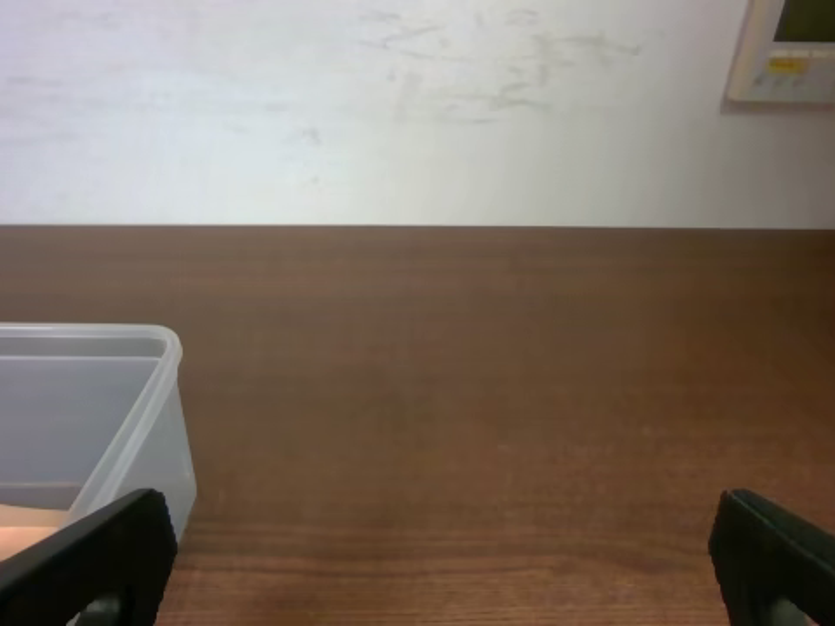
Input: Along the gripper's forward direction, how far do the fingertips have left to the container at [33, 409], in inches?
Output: Still 6.4 in.
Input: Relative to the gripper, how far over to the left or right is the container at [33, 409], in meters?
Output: Just about 0.203 m to the left.
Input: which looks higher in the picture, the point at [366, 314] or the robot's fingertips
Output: In the picture, the point at [366, 314] appears higher than the robot's fingertips.
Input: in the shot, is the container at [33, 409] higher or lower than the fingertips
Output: In the shot, the container at [33, 409] appears higher than the fingertips.
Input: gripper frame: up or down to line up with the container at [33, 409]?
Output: You'd move down.
